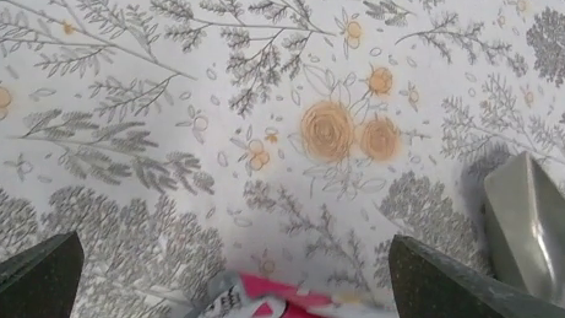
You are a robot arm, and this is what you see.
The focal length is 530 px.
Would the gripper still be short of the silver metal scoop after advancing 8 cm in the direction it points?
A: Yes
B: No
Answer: A
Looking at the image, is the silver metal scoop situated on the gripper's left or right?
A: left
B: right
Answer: B
